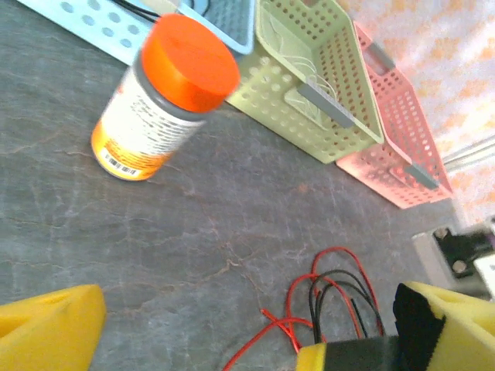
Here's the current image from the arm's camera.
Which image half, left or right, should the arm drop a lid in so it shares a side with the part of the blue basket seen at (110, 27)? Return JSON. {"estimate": "left"}
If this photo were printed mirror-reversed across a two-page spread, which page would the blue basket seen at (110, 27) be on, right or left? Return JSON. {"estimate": "right"}
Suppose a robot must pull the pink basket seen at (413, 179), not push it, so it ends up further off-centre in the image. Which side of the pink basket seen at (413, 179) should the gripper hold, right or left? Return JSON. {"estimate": "right"}
